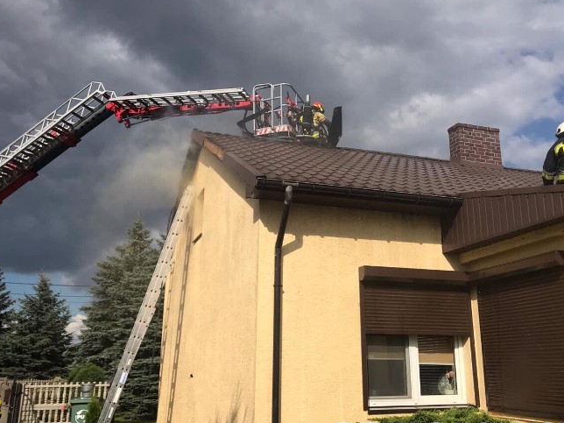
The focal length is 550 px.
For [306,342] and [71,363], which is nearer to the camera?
[306,342]

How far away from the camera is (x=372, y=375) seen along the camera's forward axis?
722 centimetres

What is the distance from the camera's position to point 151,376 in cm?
1939

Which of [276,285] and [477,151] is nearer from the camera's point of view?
[276,285]

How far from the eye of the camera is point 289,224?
7.06 m

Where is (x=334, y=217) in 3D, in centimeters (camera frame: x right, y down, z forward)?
(71, 8, 730)

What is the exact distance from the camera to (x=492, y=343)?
23.9ft

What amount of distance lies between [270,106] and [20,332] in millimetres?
16630

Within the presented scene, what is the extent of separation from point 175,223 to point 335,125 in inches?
192

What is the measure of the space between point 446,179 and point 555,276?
2.96 m

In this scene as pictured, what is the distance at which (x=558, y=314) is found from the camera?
6.21m

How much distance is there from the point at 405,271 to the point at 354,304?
867 mm

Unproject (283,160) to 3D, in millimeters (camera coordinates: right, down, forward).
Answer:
(22, -756, 8114)

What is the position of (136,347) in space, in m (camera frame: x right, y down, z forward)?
(-2.37, 2.20, 9.15)

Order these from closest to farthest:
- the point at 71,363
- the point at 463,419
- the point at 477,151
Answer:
1. the point at 463,419
2. the point at 477,151
3. the point at 71,363

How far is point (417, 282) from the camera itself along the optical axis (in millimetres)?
7478

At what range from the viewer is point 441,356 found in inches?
300

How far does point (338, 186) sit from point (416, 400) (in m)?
3.02

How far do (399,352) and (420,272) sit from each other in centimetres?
111

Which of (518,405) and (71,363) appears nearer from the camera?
(518,405)

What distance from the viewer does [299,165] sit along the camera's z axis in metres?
7.86

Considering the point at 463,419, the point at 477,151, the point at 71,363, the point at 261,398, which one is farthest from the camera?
the point at 71,363

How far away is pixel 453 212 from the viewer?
7587 mm
